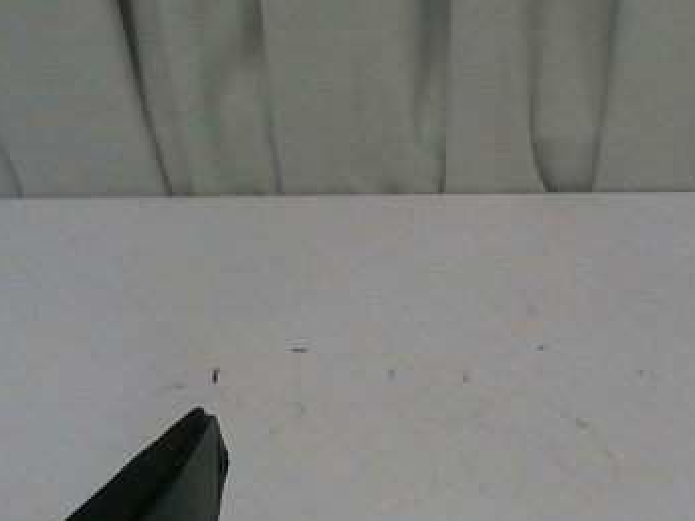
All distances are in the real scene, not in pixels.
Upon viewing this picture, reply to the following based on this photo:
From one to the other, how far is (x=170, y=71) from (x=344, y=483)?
344mm

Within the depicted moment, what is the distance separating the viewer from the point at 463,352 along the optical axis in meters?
0.511

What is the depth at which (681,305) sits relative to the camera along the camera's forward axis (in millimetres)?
537

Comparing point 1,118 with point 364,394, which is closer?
point 364,394

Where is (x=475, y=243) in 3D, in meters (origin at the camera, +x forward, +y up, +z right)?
(0.634, 0.014, 0.103)

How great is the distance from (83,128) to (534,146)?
34.5 cm

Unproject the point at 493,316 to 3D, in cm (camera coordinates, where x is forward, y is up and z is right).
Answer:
(54.3, -3.8, 10.0)

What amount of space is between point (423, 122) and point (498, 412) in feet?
0.819

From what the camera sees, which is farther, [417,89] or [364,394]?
[417,89]

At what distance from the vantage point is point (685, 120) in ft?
1.890

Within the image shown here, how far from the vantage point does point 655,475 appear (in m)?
0.408

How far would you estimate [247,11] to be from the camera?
59.7cm

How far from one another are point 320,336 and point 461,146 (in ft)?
0.592

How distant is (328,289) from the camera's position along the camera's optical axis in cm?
59.4

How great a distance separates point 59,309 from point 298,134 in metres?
0.212

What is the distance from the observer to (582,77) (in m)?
0.589

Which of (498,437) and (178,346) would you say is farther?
(178,346)

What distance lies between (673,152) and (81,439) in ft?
1.484

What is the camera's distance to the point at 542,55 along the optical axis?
584mm

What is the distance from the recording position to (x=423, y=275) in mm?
601

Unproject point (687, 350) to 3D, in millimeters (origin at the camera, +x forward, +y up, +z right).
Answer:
(490, -57, 216)
